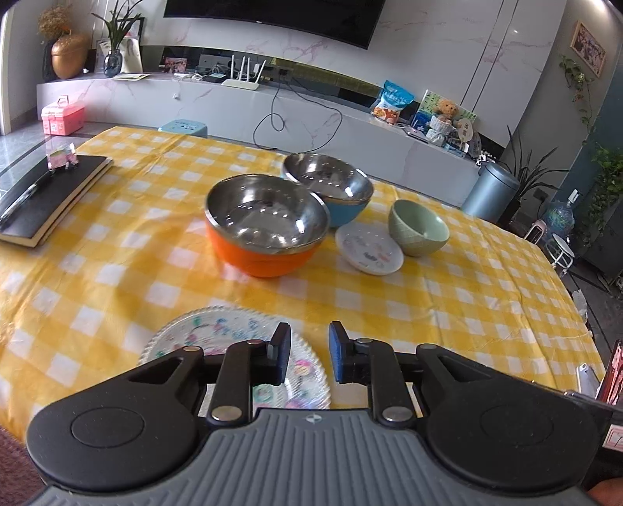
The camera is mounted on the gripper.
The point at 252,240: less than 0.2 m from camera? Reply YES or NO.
NO.
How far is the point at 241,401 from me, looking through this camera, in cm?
6.4 cm.
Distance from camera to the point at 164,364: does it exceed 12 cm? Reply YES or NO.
NO.
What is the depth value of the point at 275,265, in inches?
11.1 in.
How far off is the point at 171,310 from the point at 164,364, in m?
0.198 m.
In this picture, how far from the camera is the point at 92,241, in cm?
28.2 cm.
